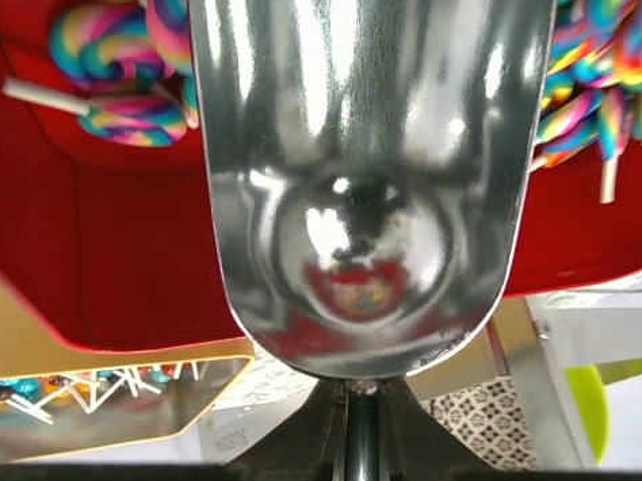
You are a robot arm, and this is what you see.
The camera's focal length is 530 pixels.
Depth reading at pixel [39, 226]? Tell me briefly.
That's 11.8 cm.
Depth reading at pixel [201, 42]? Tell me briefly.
That's 9.2 cm.
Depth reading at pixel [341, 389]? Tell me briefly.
That's 10.4 cm.
